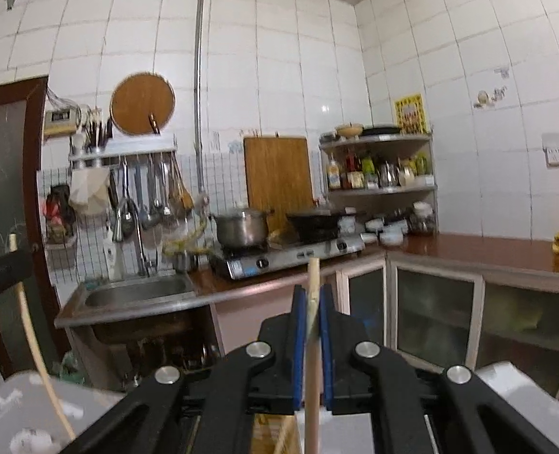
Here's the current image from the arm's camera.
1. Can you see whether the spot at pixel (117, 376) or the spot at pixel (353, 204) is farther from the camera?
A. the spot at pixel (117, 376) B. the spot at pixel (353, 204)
B
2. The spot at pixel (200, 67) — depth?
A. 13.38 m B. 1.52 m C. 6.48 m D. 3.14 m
B
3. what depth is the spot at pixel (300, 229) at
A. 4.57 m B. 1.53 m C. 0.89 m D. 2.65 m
B
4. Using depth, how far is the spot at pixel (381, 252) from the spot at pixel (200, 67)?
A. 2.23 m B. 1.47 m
B
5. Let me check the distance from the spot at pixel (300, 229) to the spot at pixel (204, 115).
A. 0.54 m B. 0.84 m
B
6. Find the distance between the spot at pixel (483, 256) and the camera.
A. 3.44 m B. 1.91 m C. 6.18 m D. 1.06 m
D
